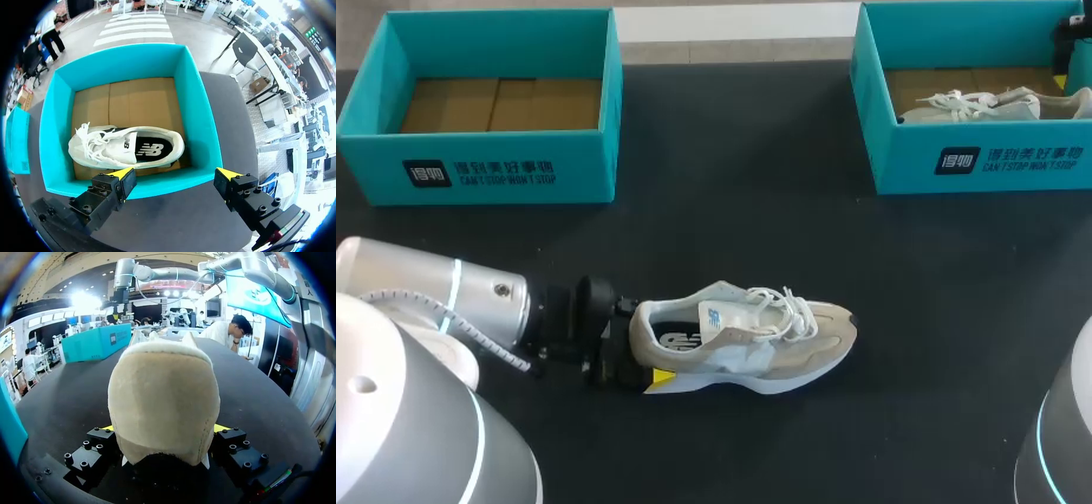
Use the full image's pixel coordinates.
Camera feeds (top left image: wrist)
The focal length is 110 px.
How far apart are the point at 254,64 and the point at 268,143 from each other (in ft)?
4.513

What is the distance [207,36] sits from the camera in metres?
1.764

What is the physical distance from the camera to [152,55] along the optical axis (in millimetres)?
231

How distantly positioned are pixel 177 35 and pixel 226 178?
2314 millimetres

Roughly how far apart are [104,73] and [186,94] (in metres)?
0.242

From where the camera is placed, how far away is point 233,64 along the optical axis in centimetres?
168.6

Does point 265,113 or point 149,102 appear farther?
point 265,113

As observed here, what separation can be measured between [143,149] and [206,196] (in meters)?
0.237

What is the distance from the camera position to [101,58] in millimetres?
180

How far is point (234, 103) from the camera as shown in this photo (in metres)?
0.398

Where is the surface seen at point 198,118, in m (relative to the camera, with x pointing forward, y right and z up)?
(0.226, 0.048, 0.021)

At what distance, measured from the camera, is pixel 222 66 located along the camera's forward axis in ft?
5.182

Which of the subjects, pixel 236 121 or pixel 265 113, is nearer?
pixel 236 121

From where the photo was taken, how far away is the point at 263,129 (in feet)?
4.913

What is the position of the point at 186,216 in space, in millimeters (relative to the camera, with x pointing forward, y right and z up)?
(260, 34, -264)

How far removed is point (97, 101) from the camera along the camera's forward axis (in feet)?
0.876

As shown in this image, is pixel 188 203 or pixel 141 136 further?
pixel 188 203
